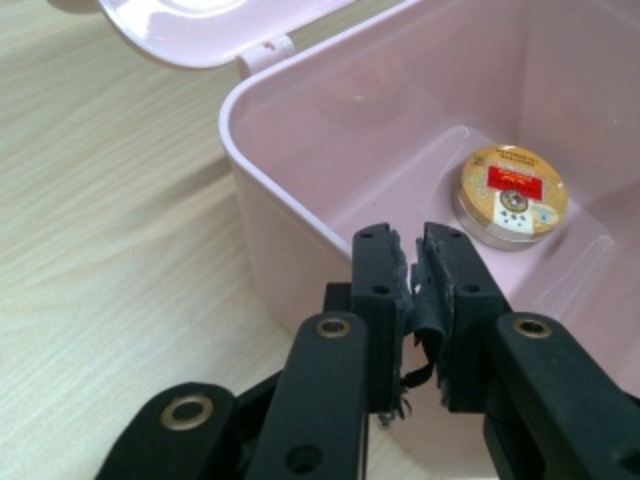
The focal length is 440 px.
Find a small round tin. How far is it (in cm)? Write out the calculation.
Position in the image: (509, 203)
Opposite edges: (469, 159), (545, 235)
Apparent size = √((545 − 469)² + (235 − 159)²) = 107 px
Physical size ≈ 6.7 cm
Depth = focal length × physical size / apparent size = 440 × 6.7 / 107 = 27.6 cm
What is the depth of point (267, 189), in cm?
10.5
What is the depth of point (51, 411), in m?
0.194
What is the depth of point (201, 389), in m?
0.062
